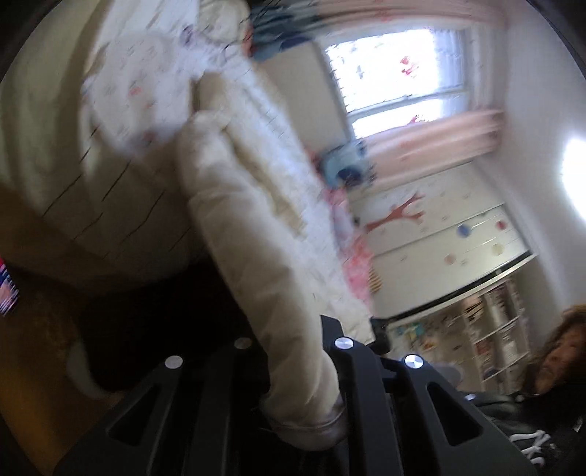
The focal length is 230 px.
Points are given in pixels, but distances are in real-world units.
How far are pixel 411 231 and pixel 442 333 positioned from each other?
114.5 centimetres

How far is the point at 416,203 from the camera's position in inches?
80.14

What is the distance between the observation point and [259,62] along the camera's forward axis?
0.933m

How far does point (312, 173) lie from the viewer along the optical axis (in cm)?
141.5

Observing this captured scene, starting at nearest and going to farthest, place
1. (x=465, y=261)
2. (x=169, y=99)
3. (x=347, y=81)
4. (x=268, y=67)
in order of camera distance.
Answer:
(x=169, y=99) → (x=268, y=67) → (x=347, y=81) → (x=465, y=261)

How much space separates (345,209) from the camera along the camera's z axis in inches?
61.90

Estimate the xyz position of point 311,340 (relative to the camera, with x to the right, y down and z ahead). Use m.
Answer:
(0.006, 0.032, 0.073)

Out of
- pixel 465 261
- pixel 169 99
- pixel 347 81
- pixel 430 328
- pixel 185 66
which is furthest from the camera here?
pixel 430 328

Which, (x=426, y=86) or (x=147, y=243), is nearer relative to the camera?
(x=147, y=243)

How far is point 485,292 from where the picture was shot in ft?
4.908

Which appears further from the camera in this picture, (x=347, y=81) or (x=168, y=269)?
(x=347, y=81)

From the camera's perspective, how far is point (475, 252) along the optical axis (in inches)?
63.61

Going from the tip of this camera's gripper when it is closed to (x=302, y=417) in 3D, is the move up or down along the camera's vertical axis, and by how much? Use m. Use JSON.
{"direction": "down", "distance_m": 0.024}

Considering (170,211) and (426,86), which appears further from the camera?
(426,86)

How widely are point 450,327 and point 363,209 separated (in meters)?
1.597

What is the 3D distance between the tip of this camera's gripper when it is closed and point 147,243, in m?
0.197

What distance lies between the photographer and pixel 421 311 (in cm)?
167.5

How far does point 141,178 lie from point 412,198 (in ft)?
7.786

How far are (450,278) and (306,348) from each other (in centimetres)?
213.0

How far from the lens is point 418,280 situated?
178.2 centimetres

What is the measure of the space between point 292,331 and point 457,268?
7.150ft

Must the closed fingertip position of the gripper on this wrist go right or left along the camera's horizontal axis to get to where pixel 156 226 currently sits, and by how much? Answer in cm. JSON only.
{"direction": "left", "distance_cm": 15.3}

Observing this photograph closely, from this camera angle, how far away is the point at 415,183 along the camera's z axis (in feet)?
6.907

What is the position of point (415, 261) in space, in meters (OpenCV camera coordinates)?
(1.110, 0.138, 1.857)

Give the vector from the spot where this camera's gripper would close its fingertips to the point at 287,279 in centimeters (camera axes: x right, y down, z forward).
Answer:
(-0.2, -2.3, -4.8)

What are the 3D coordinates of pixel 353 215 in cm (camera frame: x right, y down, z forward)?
(61.2, -31.8, 227.6)

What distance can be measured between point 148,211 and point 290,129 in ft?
3.861
